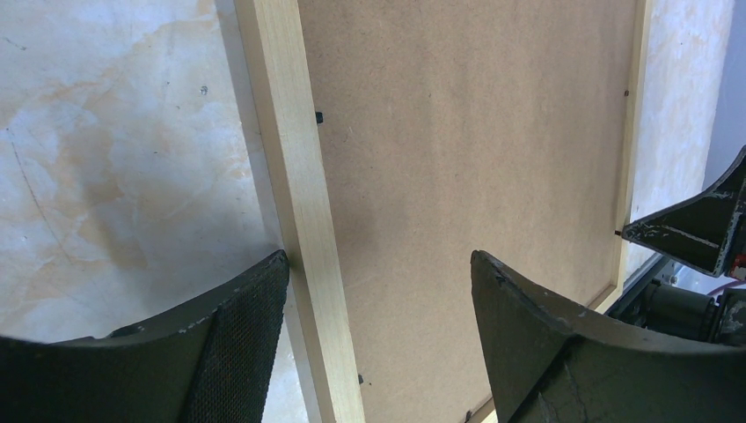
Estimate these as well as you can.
the brown board at [470, 88] offset from gripper (L/R): right by 0.047 meters
approach-axis distance from the fingertips to the brown board at [470, 88]: 0.095 meters
